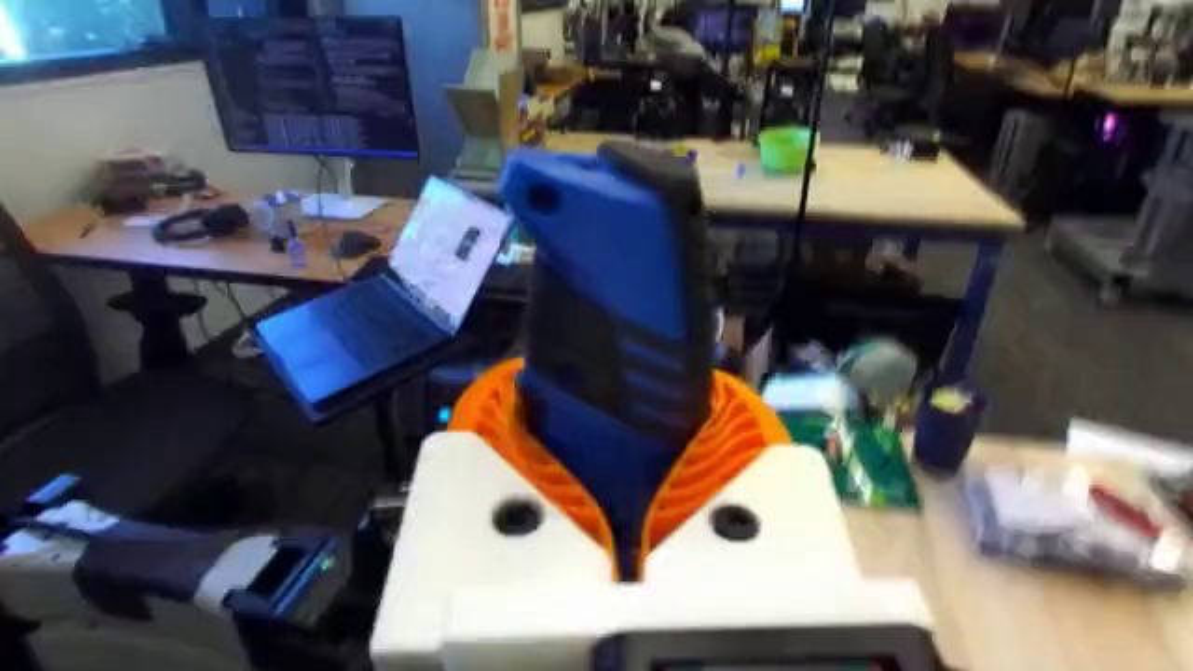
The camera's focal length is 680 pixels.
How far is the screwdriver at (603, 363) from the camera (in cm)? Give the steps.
True span ≈ 4.7 cm
Opposite edges: (523, 370), (712, 354)
Span in pixels = sqrt((712 - 523)^2 + (370 - 354)^2) = 190 px
Depth = focal length * true span / span in pixels = 680 * 4.7 / 190 = 16.8 cm
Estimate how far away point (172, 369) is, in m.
1.824
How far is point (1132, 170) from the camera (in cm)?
405.2
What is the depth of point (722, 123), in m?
4.614
